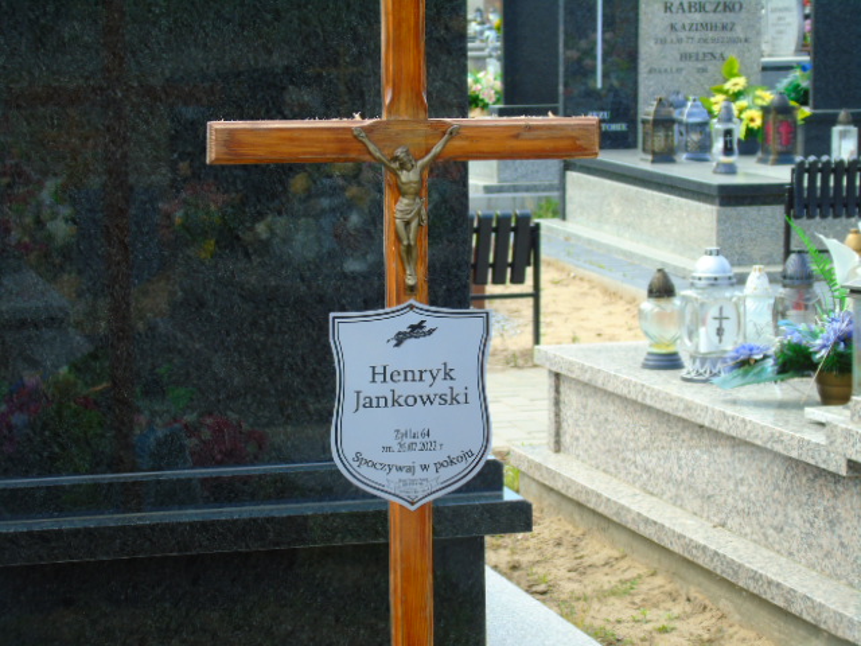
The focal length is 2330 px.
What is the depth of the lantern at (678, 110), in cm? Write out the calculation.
Opposite edges: (674, 91), (682, 150)
True size ~ 30.6 cm
Size in pixels = sqrt((682 - 674)**2 + (150 - 91)**2) = 60 px
Distance = focal length * true size / size in pixels = 2330 * 30.6 / 60 = 1188.3 cm
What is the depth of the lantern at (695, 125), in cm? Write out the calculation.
Opposite edges: (693, 96), (696, 161)
True size ~ 32.5 cm
Size in pixels = sqrt((696 - 693)**2 + (161 - 96)**2) = 65 px
Distance = focal length * true size / size in pixels = 2330 * 32.5 / 65 = 1165.0 cm
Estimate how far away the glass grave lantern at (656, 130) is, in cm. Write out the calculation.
Opposite edges: (659, 96), (658, 163)
True size ~ 32.8 cm
Size in pixels = sqrt((659 - 658)**2 + (163 - 96)**2) = 67 px
Distance = focal length * true size / size in pixels = 2330 * 32.8 / 67 = 1140.7 cm
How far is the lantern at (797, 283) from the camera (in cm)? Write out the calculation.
Opposite edges: (797, 250), (796, 323)
True size ~ 18.5 cm
Size in pixels = sqrt((797 - 796)**2 + (323 - 250)**2) = 73 px
Distance = focal length * true size / size in pixels = 2330 * 18.5 / 73 = 590.5 cm
